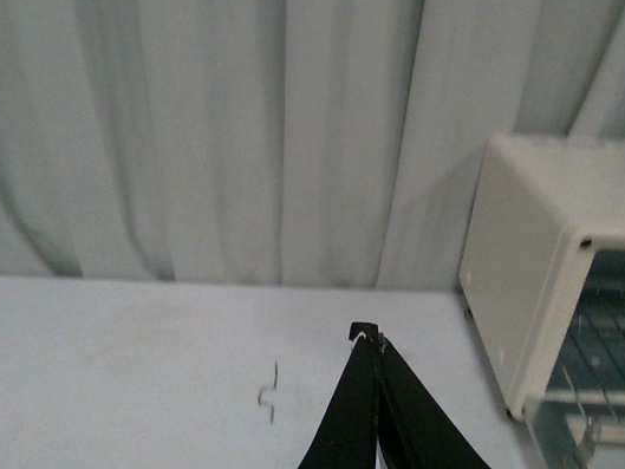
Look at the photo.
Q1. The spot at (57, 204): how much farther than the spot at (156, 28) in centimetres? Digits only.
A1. 11.4

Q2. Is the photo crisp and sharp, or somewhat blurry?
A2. It is somewhat blurry, with soft edges on the background and the objects.

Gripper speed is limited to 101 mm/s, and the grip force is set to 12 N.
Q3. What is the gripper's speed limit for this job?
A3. The gripper's speed limit is 101 mm/s.

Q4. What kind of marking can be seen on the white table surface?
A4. There is a short, dark, jagged squiggle on the table.

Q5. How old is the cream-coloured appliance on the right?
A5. I can't tell its age from a photo.

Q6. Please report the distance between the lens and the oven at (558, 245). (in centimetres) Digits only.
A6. 30.6

